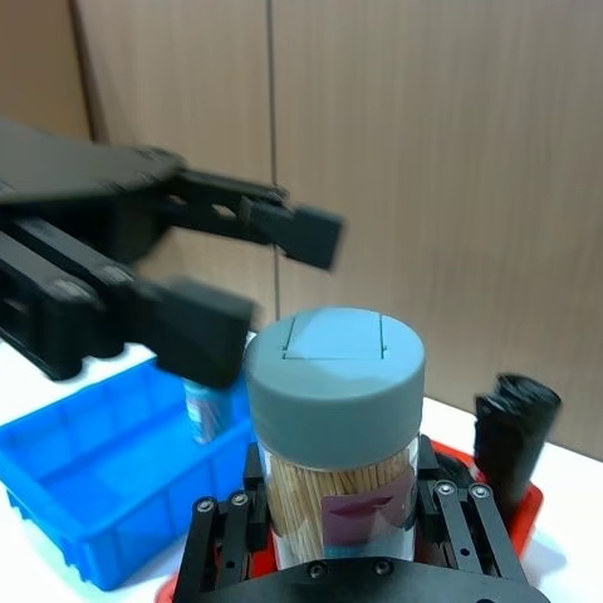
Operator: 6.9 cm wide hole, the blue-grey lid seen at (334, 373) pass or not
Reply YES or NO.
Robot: YES
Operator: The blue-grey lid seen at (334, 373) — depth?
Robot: 10.7 cm
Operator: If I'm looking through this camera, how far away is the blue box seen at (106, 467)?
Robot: 49.4 cm
